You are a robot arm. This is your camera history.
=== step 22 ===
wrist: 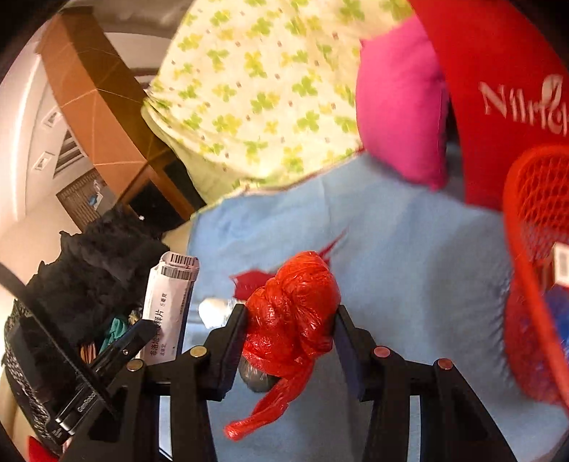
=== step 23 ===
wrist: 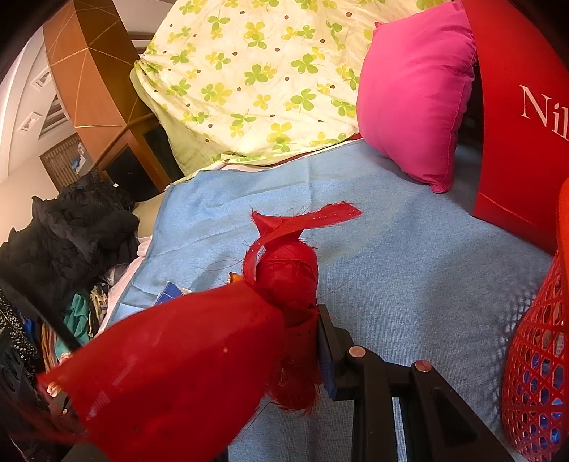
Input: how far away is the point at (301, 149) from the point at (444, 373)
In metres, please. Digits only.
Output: 0.709
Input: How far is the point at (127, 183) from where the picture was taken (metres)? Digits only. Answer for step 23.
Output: 0.941
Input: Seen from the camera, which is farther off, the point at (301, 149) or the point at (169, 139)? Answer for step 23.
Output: point at (169, 139)
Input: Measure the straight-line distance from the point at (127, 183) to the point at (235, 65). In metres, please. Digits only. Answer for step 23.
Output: 0.784
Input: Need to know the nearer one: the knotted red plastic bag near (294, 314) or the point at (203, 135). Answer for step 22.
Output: knotted red plastic bag near (294, 314)
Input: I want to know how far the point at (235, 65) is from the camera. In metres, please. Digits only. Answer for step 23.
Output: 0.717
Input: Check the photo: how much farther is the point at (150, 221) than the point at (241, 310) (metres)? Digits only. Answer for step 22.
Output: 0.922
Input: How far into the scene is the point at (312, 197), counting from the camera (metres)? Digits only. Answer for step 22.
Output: 0.580
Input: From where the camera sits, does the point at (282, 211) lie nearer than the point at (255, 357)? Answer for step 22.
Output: No.
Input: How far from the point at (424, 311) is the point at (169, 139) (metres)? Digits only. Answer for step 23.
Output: 1.182
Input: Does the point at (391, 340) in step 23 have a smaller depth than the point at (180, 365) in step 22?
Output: No.
